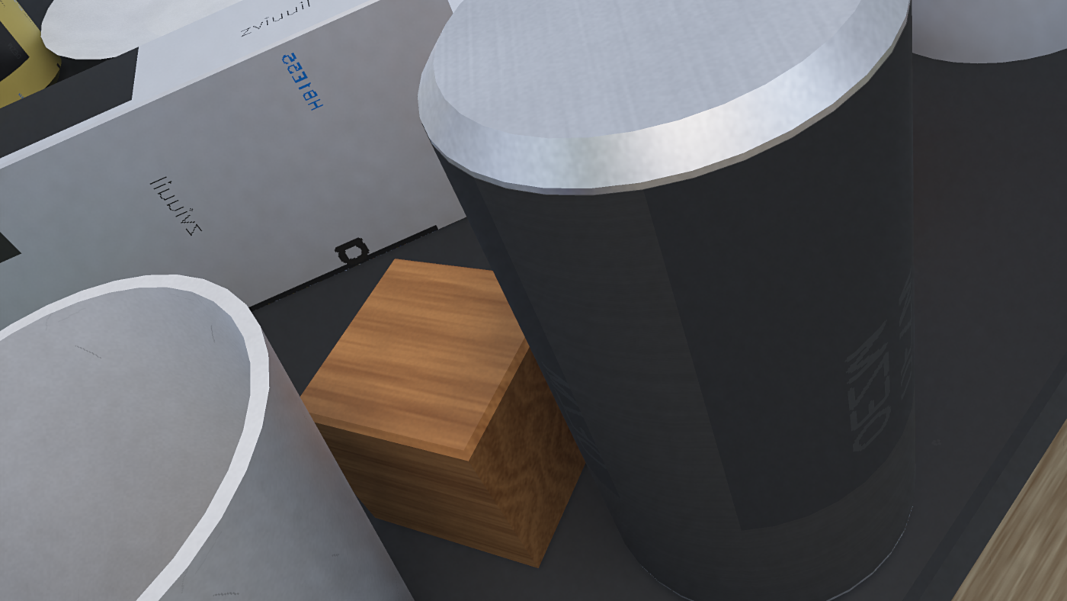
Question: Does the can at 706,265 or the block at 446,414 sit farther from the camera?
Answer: the block

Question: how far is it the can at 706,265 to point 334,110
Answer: approx. 18 centimetres

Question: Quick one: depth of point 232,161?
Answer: approx. 26 centimetres

